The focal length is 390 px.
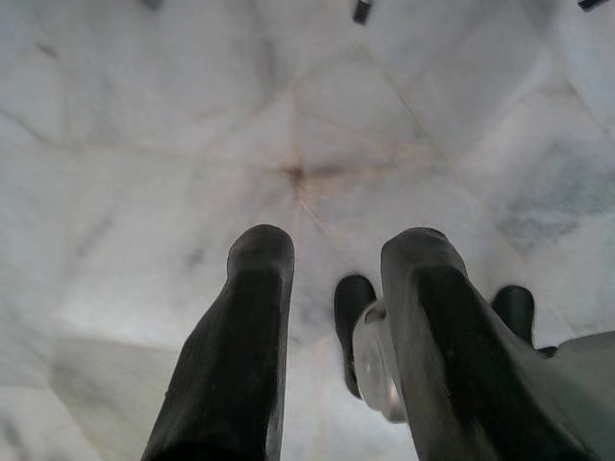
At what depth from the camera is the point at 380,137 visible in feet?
2.055

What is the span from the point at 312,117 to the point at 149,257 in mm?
344

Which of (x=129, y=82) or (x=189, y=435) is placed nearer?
(x=189, y=435)

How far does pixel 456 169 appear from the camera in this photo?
628 millimetres

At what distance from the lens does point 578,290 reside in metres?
0.630

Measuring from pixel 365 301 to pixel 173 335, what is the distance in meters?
0.308

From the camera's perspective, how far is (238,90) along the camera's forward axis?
623 millimetres

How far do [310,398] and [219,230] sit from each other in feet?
0.985

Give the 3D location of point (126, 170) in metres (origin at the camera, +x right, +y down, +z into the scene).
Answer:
(-0.294, -0.098, 0.618)

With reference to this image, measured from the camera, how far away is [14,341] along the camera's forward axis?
609mm

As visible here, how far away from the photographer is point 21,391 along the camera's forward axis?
1.994ft

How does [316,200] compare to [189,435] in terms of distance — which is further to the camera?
[316,200]

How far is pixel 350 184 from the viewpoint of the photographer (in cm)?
62.4

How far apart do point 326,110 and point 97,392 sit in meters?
0.577

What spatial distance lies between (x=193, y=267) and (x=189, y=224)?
6.9 cm

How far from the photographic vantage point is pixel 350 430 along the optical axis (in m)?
0.612

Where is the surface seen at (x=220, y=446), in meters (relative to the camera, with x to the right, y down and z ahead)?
(-0.020, 0.047, 0.085)

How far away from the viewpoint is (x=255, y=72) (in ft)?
2.046

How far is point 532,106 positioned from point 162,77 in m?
0.603

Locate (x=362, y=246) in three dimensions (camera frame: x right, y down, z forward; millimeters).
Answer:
(83, 23, 622)

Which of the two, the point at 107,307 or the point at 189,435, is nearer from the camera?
the point at 189,435
